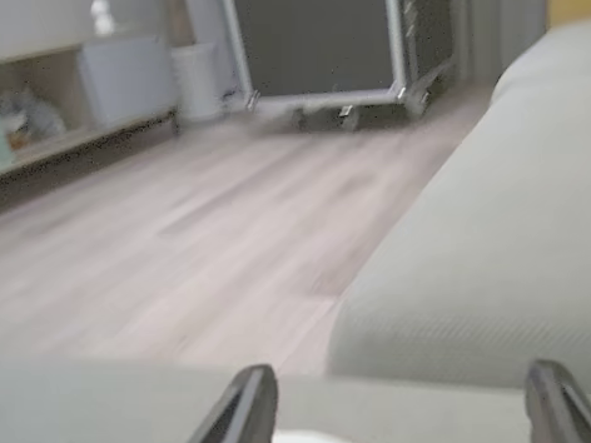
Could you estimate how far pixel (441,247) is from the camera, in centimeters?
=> 59.8 centimeters.
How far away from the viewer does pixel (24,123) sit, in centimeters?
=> 263.9 centimeters.
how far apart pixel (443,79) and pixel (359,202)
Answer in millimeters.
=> 1688 millimeters.
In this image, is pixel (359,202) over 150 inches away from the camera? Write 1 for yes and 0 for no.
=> 0
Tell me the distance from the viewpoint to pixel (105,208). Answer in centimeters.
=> 224.2 centimeters.
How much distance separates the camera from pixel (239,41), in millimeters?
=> 2757 millimeters.
